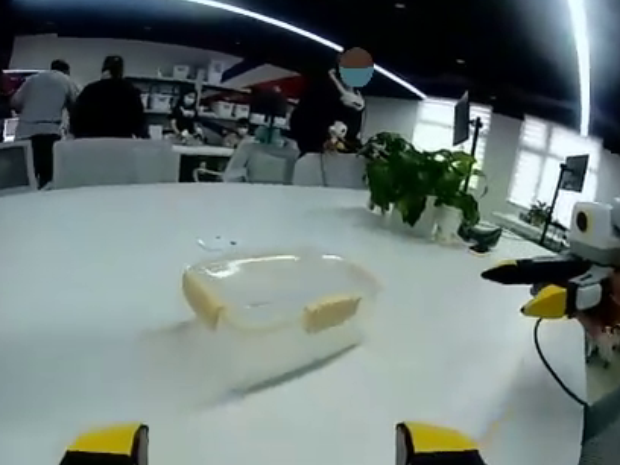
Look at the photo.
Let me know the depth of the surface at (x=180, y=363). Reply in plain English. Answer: The distance from the camera to the surface at (x=180, y=363) is 23.9 cm.
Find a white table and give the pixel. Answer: (x=82, y=306)
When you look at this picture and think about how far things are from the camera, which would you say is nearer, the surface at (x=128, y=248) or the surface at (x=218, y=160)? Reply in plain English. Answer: For the surface at (x=128, y=248) versus the surface at (x=218, y=160), closer to the camera is the surface at (x=128, y=248).
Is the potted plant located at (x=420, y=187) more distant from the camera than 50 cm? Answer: Yes.
